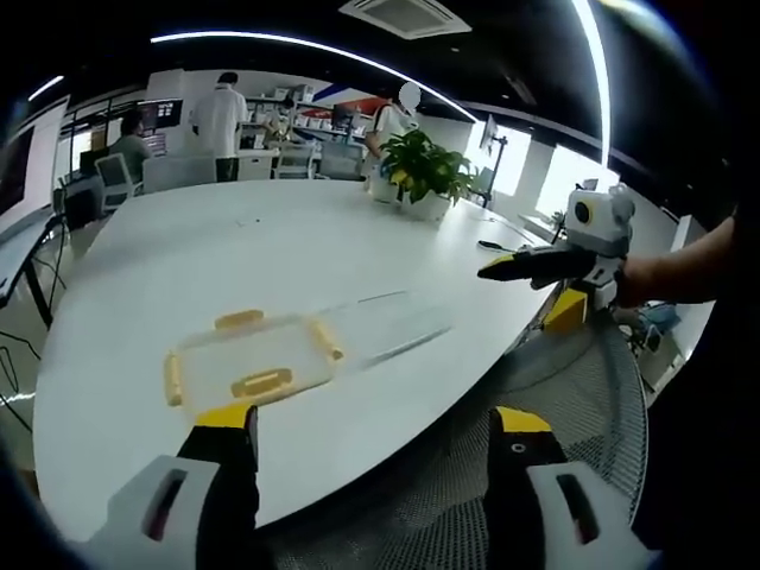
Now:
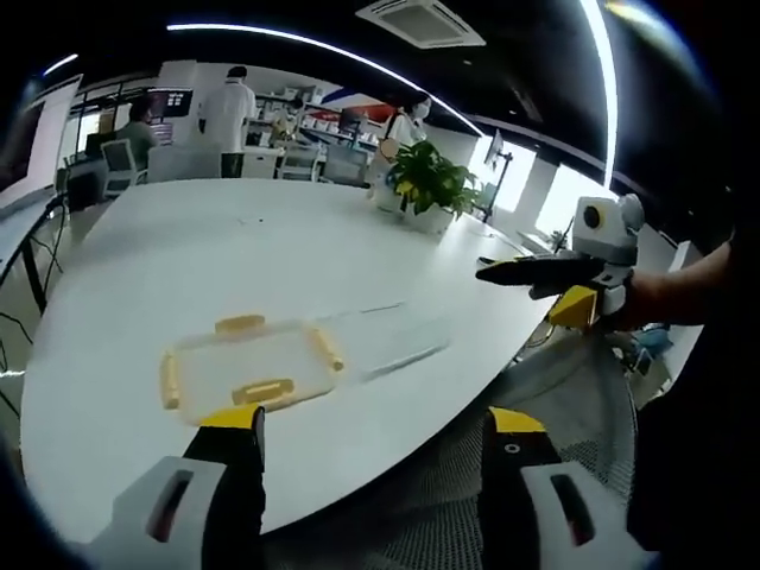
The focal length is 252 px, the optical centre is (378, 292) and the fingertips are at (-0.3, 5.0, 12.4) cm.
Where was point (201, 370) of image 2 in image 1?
[202, 367]
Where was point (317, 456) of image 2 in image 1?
[316, 446]
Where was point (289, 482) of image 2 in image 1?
[287, 474]
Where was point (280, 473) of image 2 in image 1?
[278, 465]
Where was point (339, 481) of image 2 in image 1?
[337, 471]
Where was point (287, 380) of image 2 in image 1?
[286, 370]
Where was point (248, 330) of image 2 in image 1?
[247, 326]
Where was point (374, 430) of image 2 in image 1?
[374, 417]
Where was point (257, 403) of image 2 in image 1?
[254, 396]
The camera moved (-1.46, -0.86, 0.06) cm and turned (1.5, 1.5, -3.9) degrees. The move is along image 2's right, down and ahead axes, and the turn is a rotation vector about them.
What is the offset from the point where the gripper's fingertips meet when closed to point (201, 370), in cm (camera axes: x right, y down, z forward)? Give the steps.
Match in image 1: (202, 367)
Lens distortion: too large to triangulate
Estimated depth ~ 21.1 cm
Right of the camera ~ -18.9 cm
Down from the camera ~ 8.3 cm
From the fingertips = (right, down, depth) - fingertips = (-18.9, 8.3, 21.1) - (-0.3, 5.0, 12.4) = (-18.6, 3.3, 8.7) cm
Between the fingers? no
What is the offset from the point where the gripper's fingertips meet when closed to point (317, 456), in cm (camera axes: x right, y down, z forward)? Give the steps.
Match in image 1: (316, 446)
Lens distortion: large, but it has little effect on this depth
With the camera's turn undone = (316, 446) rotated by (-1.5, -1.5, 3.9) degrees = (297, 451)
Disparity in x = 297 - 317 = -20 px
Pixels from centre = 297 - 378 = -81 px
Depth = (focal length * move right - pixels from centre * move ahead) / disparity = (252 * (-1.46) - (-81) * 0.06) / (-20) = (-367.92 - (-4.86)) / (-20) = -363.06 / (-20) = 18.2 cm
Right of the camera ~ -5.3 cm
Down from the camera ~ 14.3 cm
From the fingertips = (right, down, depth) - fingertips = (-5.3, 14.3, 18.2) - (-0.3, 5.0, 12.4) = (-5.0, 9.3, 5.8) cm
Between the fingers? no
